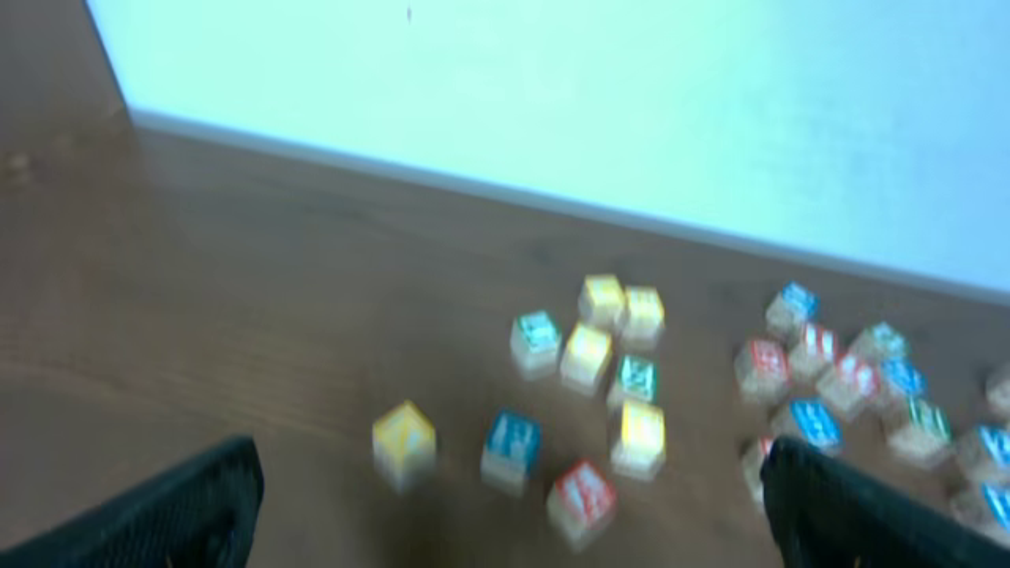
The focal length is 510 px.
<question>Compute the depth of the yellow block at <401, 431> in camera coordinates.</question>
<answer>Around 32.8 cm</answer>
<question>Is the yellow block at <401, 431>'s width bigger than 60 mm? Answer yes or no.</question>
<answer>No</answer>
